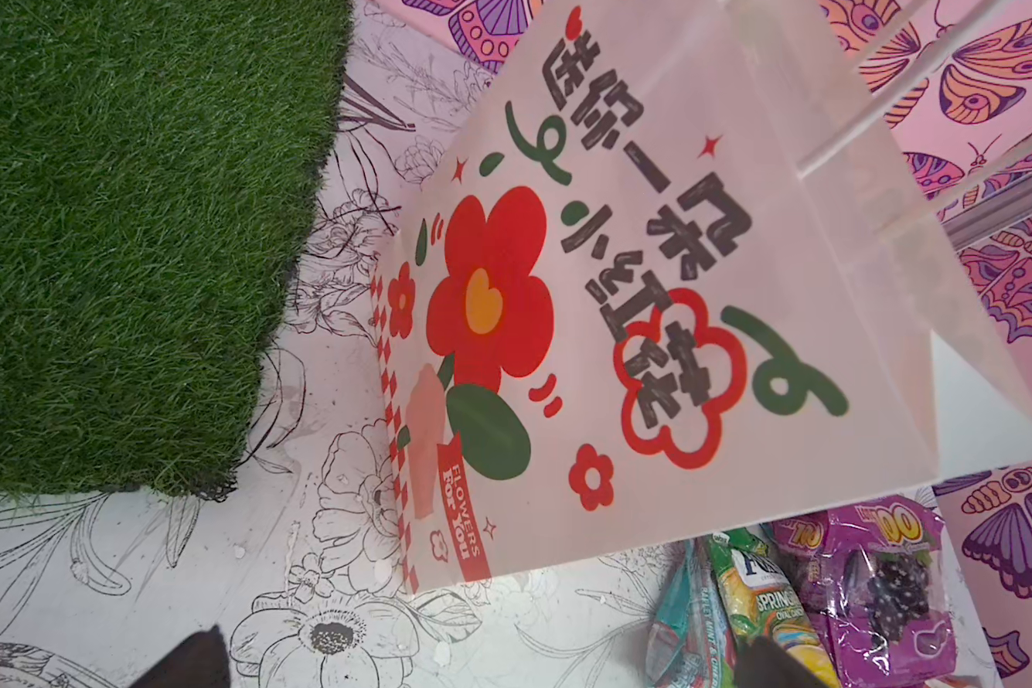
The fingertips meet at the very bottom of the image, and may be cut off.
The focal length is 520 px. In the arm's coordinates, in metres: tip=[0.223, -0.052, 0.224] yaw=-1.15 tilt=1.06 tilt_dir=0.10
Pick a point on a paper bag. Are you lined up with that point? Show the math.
Paper bag: at (648, 277)
Going straight down, the gripper lands at: (271, 672)
Gap right in the picture ≈ 0.060 m
Gap up in the picture ≈ 0.104 m
Picture right, in the arm's axes = (cos(yaw), sin(yaw)) = (cos(-1.15), sin(-1.15)) = (0.408, -0.913)
Picture up, in the arm's axes = (-sin(yaw), cos(yaw)) = (0.913, 0.408)
Move = gap right * picture right + gap up * picture up = 0.060 * (0.408, -0.913) + 0.104 * (0.913, 0.408) = (0.119, -0.012) m
New position = tip + move = (0.223, -0.052) + (0.119, -0.012) = (0.342, -0.064) m
Distance to move = sqrt(0.119^2 + (-0.012)^2) = 0.120 m
Lined up (within 0.02 m)? 0.120 >= 0.02, so no
